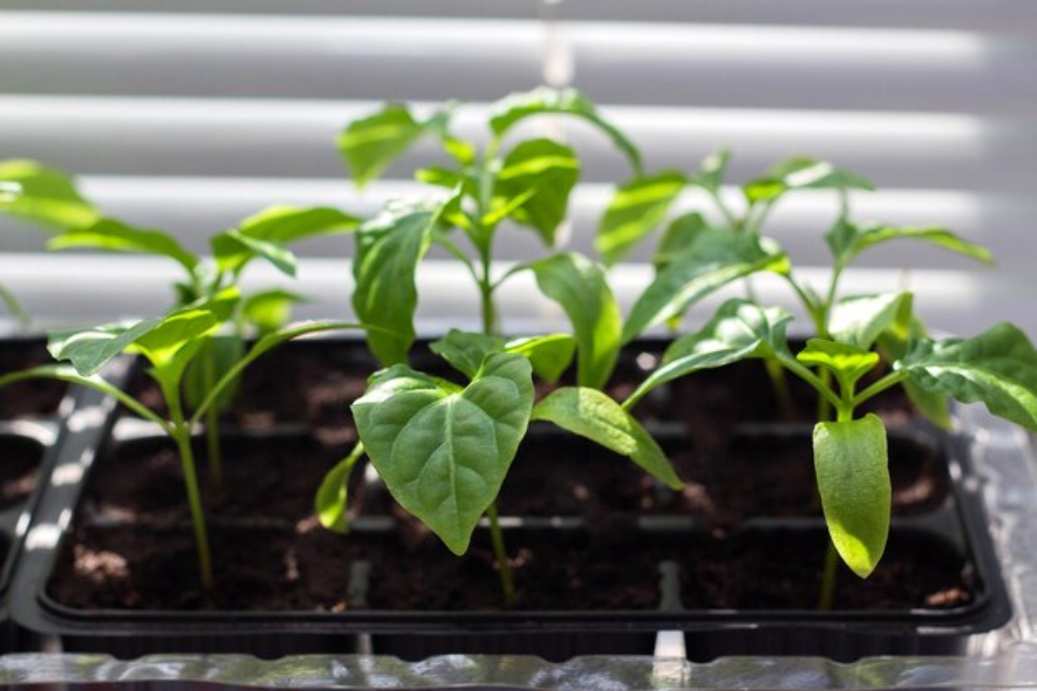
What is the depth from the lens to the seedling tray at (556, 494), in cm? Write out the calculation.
Edge pixels: (31, 519), (992, 538)
True size across the line of sight ≈ 17.5 cm
Size in the image = √((992 - 31)² + (538 - 519)²) = 961 px
Focal length ≈ 2290 px
Distance from the camera = focal length × true size / size in the image = 2290 × 17.5 / 961 = 41.7 cm
